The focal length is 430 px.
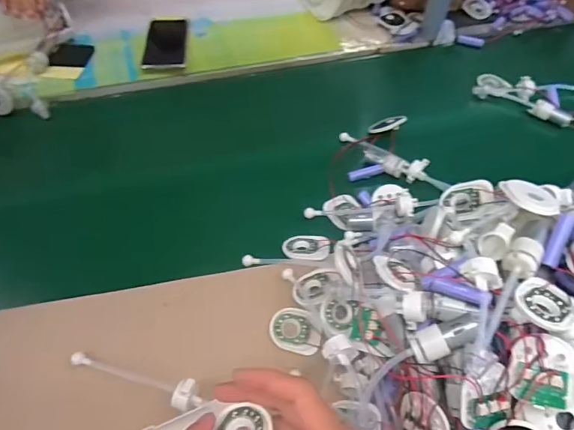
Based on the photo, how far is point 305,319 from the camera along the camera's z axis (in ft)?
1.59

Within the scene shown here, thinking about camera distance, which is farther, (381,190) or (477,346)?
(381,190)

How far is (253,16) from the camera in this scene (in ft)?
2.90

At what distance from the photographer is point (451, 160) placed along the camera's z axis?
891 mm

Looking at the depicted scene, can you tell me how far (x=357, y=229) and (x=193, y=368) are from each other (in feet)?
0.88

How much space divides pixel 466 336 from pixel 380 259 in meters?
0.12

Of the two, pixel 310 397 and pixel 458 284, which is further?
pixel 458 284

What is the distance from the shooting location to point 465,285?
37.5 cm

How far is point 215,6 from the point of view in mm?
882

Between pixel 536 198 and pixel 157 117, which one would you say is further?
pixel 157 117

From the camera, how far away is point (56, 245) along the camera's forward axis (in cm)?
89.5

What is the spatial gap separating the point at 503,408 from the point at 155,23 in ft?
2.71

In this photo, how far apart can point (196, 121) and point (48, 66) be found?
0.857ft

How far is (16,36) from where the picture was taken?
0.81m

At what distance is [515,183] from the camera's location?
0.43 m

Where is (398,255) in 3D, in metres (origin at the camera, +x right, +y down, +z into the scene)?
(0.120, 0.044, 0.461)

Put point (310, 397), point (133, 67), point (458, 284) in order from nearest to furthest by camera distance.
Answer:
point (310, 397)
point (458, 284)
point (133, 67)

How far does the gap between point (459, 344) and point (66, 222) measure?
2.740 ft

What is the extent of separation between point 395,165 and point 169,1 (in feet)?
1.91

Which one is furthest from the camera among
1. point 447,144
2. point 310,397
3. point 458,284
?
point 447,144

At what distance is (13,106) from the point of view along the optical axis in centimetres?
66.5

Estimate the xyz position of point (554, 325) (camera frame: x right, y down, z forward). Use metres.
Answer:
(0.214, 0.088, 0.340)

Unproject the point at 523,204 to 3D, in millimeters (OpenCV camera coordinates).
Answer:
(227, -10, 408)
